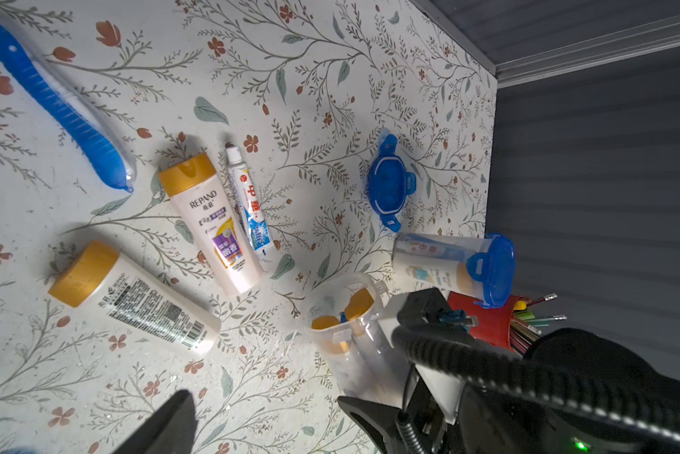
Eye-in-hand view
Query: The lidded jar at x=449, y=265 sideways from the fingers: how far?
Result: 16.7 centimetres to the right
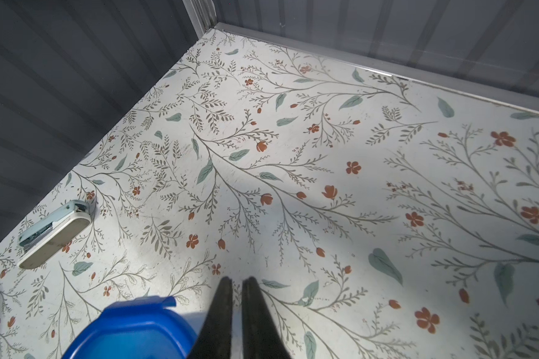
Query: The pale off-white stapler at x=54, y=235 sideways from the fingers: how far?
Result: 26.1 centimetres to the left
